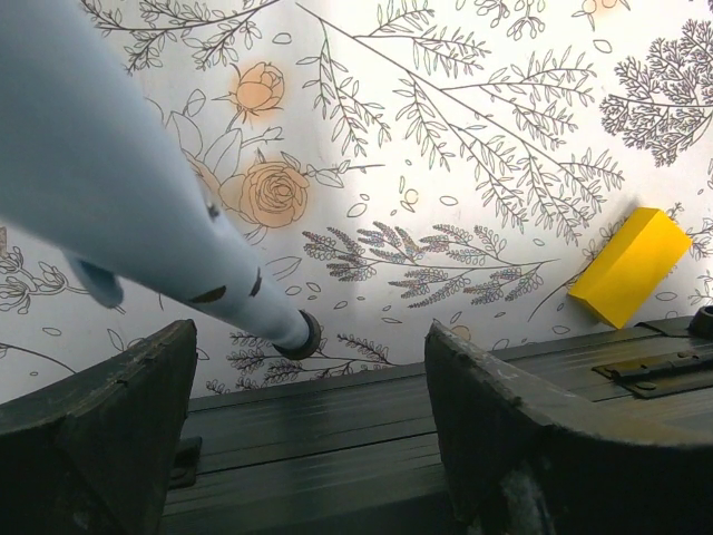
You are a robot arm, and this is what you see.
1. What's the z-distance of the surface at (452,379) from the camera?
11.8 centimeters from the camera.
2. Is the surface at (2,298) nearer than 40 centimeters to the camera or not? True or false?
true
3. How far away does the surface at (641,27) sit from the point where this was shot?
Maybe 20.7 centimeters.
